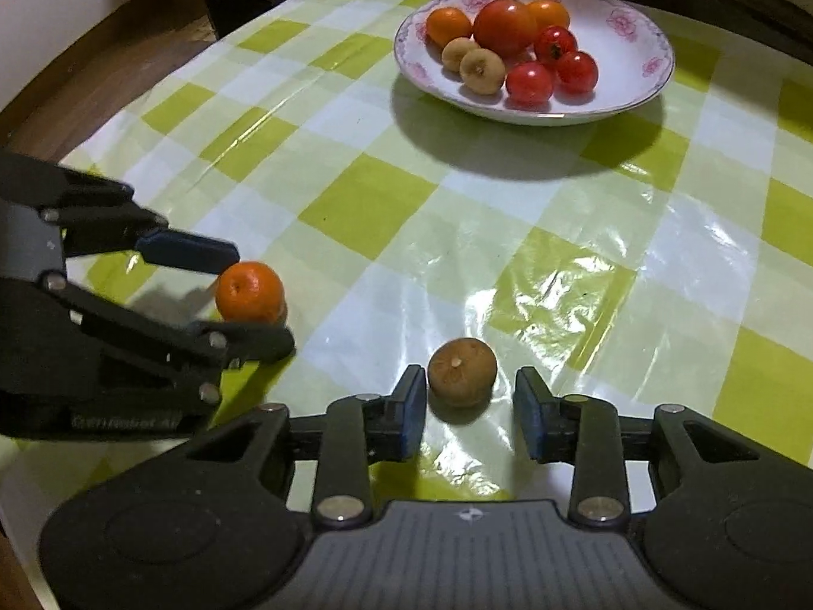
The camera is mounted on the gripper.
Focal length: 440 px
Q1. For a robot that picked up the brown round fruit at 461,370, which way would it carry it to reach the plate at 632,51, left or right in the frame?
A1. right

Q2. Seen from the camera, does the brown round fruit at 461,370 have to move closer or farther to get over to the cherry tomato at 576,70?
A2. farther

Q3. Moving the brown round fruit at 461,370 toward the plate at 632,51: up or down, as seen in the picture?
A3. up

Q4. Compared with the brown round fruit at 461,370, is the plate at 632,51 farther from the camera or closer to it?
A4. farther

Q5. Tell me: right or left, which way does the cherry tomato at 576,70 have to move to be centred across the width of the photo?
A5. left

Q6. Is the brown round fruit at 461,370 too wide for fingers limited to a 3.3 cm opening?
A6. no

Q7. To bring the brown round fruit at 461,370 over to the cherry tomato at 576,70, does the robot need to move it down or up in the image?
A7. up

